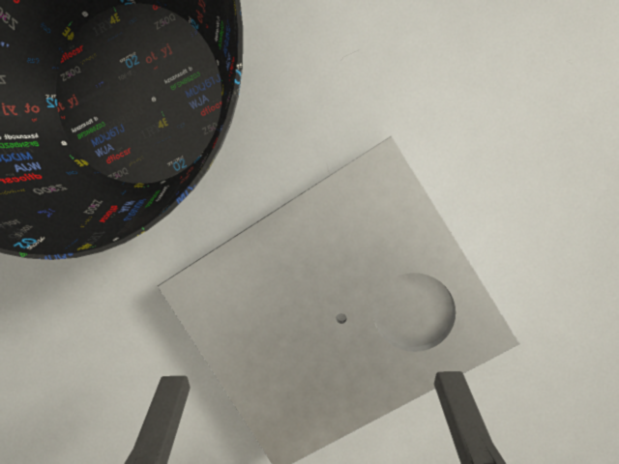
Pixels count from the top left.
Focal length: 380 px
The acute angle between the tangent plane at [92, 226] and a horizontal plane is 67 deg.
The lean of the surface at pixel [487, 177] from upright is 90 deg.
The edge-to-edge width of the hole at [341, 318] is 5 mm.
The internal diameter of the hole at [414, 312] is 35 mm.
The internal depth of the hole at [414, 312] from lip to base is 5 mm.
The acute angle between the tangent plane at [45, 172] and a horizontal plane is 65 deg.
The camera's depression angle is 82 deg.
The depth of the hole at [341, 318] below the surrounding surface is 4 mm.
